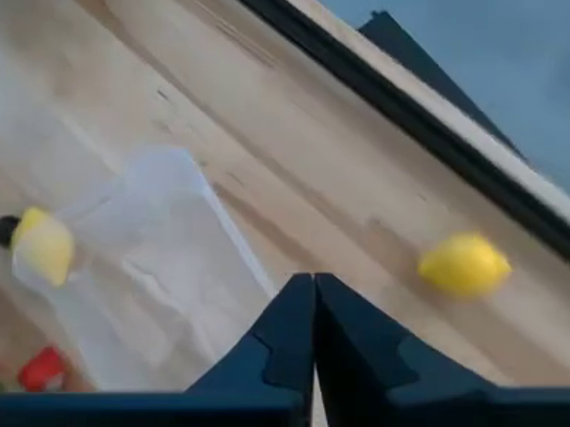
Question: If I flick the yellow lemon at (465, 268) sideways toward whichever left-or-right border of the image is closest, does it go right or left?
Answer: Right.

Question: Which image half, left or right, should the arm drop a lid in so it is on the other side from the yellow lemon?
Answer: Left.

